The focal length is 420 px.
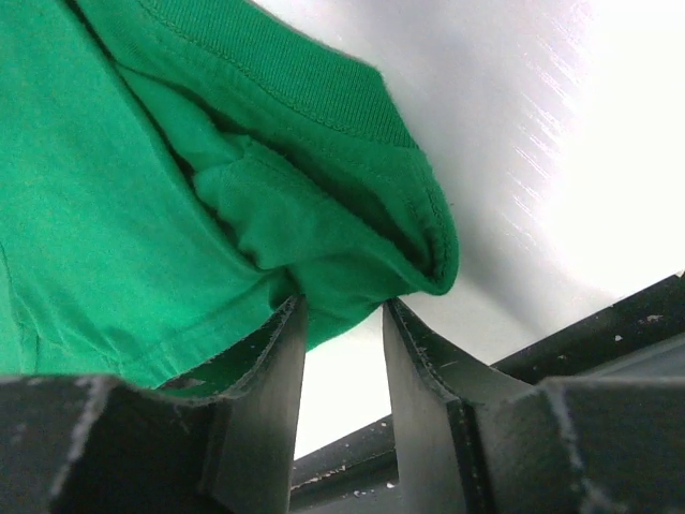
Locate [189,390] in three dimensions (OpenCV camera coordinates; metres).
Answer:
(-0.026, 0.023, 0.072)

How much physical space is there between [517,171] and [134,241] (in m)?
0.148

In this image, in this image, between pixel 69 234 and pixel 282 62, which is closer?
pixel 282 62

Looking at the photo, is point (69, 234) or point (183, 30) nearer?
point (183, 30)

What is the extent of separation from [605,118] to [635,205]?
0.086 feet

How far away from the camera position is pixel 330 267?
0.460 ft

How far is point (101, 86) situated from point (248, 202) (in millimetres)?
63

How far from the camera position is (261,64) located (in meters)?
0.117

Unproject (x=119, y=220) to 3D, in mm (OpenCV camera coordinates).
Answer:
(-91, -15, 171)

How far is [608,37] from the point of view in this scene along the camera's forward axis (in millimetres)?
95

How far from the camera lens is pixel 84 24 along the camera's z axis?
12.9 centimetres

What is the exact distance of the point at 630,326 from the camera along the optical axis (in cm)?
13.4

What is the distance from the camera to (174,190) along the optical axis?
0.468ft

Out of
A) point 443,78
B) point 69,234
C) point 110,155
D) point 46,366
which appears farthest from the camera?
point 46,366

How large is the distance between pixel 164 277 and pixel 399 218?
108 millimetres

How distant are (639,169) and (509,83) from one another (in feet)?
0.133

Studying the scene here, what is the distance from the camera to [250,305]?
166mm

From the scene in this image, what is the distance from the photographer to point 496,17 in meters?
0.101

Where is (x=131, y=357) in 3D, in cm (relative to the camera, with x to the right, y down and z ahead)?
(-11.3, 5.4, 22.5)

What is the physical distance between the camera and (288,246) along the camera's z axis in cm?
13.2

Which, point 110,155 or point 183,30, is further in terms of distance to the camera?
point 110,155

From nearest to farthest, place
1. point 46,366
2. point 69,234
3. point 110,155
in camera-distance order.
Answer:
1. point 110,155
2. point 69,234
3. point 46,366
